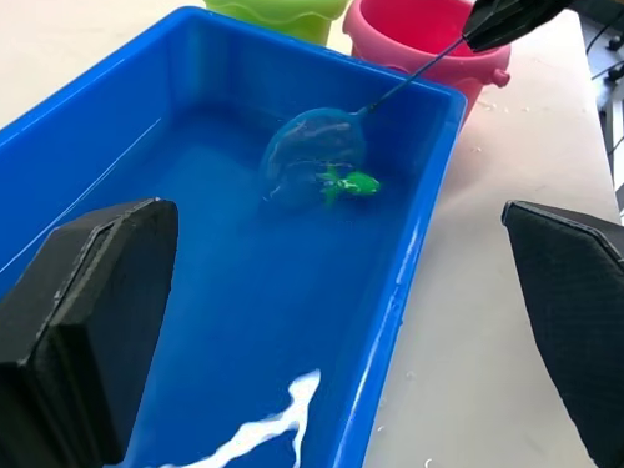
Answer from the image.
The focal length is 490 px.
The green fish at (x=350, y=185) is how far from the camera? Answer in a sentence.
Answer: Looking through the camera, the green fish at (x=350, y=185) is about 289 millimeters away.
What distance separates the surface at (x=609, y=456) from the camera? Answer in a sentence.
Answer: Seen from the camera, the surface at (x=609, y=456) lies at a depth of 67 millimeters.
Estimate the camera's range to the surface at (x=179, y=126). Answer in a sentence.
Answer: From where the picture was taken, the surface at (x=179, y=126) is about 321 millimeters away.
Give the 3D distance separating the green fish at (x=350, y=185) and the surface at (x=179, y=126). Answer in a sentence.
Answer: The estimated distance from the surface at (x=179, y=126) to the green fish at (x=350, y=185) is 120 millimeters.
Say which is more distant from the camera: the surface at (x=91, y=192) or the surface at (x=315, y=0). Answer in a sentence.
Answer: Between the surface at (x=315, y=0) and the surface at (x=91, y=192), the one that lies farther from the camera is the surface at (x=315, y=0).
